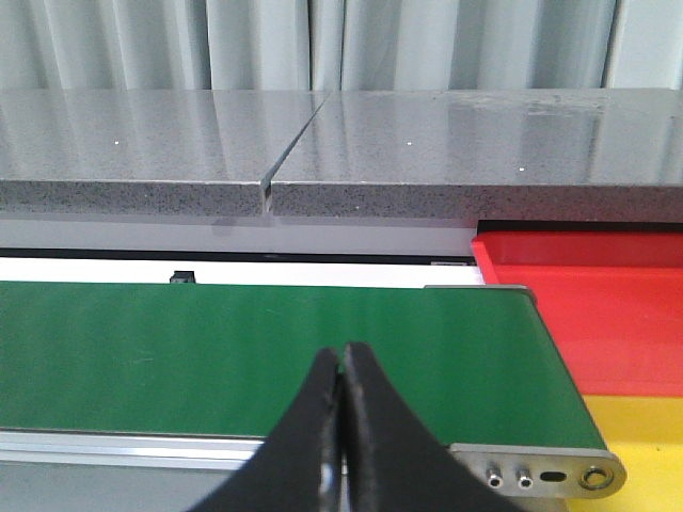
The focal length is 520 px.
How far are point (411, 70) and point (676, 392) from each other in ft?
2.926

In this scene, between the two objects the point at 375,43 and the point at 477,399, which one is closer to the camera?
the point at 477,399

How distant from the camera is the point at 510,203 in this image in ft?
1.727

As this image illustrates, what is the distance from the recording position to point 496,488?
0.823ft

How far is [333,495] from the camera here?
6.4 cm

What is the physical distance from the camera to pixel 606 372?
1.335ft

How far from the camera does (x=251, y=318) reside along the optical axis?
1.170ft

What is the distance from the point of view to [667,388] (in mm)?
343

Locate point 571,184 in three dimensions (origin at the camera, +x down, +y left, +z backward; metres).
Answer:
(-0.059, -0.229, -0.518)

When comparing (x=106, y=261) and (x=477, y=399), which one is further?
(x=106, y=261)

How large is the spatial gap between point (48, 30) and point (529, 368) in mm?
1228

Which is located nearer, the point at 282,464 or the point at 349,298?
the point at 282,464

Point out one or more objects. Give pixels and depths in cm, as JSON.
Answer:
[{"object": "yellow tray", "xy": [646, 438], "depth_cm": 34.1}, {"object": "red tray", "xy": [598, 309], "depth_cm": 48.8}]

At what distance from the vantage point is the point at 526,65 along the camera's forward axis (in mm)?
1069

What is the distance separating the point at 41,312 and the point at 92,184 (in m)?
0.221

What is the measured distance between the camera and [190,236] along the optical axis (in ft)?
1.931

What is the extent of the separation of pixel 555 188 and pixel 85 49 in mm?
1058

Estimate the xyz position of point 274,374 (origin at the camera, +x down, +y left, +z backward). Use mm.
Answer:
(76, 36, -303)
